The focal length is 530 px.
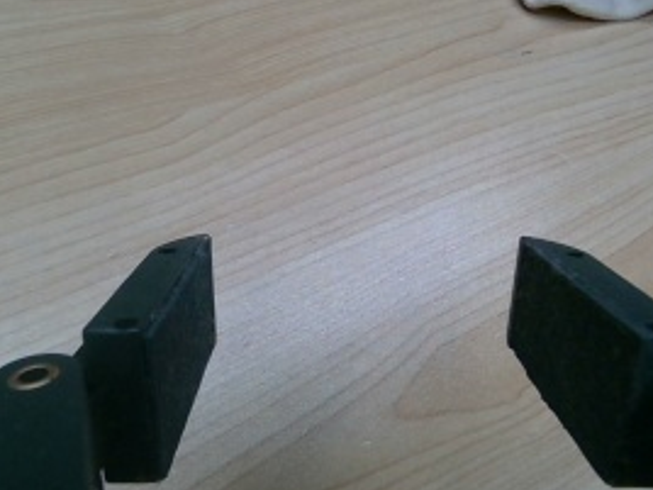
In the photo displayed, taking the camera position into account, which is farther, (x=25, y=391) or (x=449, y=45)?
(x=449, y=45)

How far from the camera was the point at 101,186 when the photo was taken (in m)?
0.17

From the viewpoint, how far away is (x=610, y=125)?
0.22 m

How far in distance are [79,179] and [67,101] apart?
40mm

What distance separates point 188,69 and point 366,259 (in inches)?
4.31

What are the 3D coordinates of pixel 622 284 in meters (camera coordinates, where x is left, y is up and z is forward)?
(-0.046, -0.006, 0.083)

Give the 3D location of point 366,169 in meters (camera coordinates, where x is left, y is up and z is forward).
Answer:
(-0.014, 0.027, 0.188)

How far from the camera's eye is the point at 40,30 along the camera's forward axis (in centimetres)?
21.4

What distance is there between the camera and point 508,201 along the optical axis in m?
0.19

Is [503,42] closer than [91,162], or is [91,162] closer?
[91,162]

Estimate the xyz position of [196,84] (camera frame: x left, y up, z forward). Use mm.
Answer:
(51, 63, 205)

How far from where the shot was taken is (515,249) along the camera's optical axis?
0.17m

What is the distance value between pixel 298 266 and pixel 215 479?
0.06 metres

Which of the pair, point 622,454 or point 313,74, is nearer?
point 622,454

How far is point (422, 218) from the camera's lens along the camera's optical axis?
0.586 ft

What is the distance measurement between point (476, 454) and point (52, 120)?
6.91 inches

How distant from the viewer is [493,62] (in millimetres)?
233

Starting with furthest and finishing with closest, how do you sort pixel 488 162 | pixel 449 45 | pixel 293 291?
pixel 449 45, pixel 488 162, pixel 293 291

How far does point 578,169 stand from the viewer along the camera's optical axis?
0.655 feet

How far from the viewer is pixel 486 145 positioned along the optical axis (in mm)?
202

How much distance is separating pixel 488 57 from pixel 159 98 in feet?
0.47

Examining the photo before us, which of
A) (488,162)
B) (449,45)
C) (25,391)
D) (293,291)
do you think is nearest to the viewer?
(25,391)

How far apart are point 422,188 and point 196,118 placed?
0.09 meters
